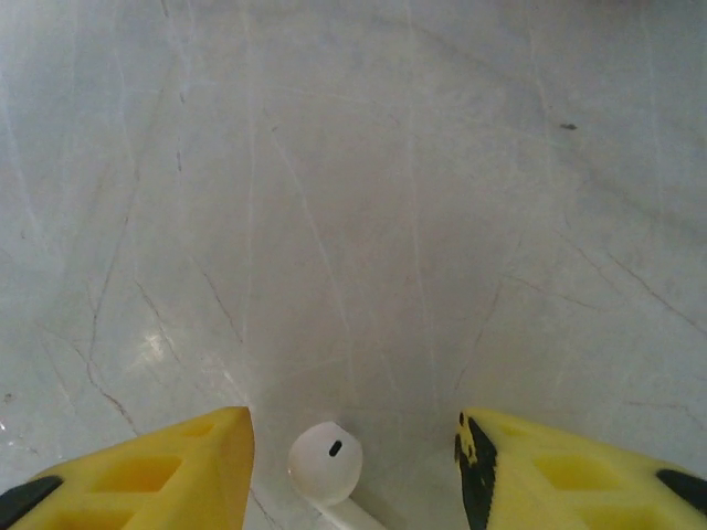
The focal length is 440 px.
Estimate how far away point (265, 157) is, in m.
0.102
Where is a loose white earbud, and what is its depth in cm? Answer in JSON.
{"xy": [326, 462], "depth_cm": 9.5}
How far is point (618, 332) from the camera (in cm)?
8.6
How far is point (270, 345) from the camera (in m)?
0.103
